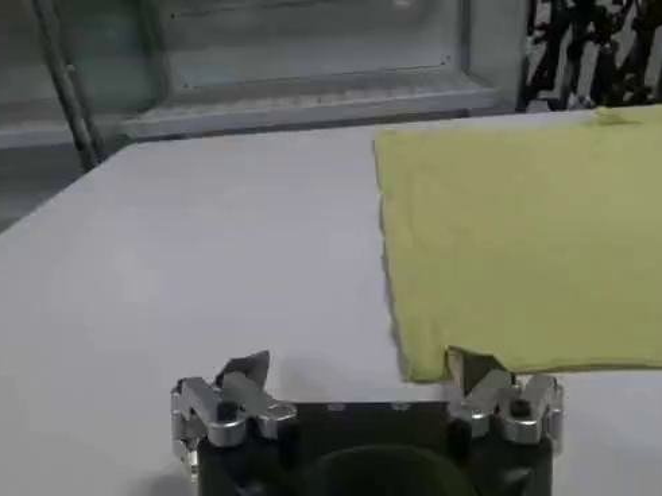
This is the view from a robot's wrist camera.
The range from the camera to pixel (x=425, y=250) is 12.6 in.
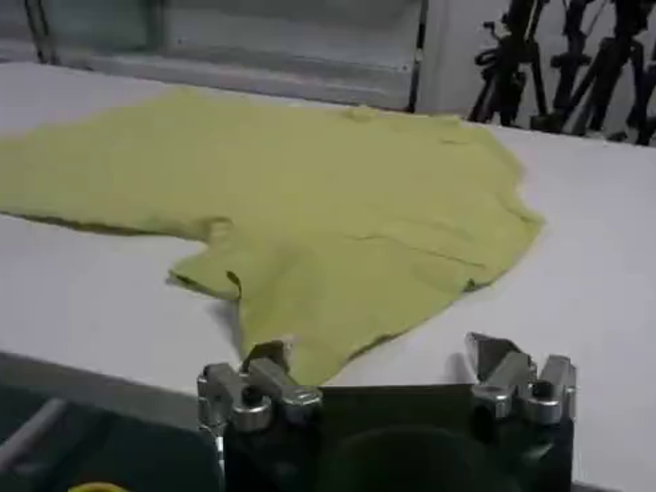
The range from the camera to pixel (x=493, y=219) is 14.8 in.
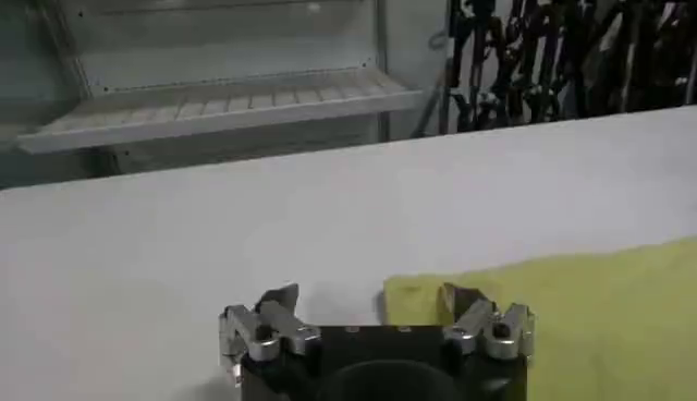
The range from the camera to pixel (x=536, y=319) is 8.0 in.
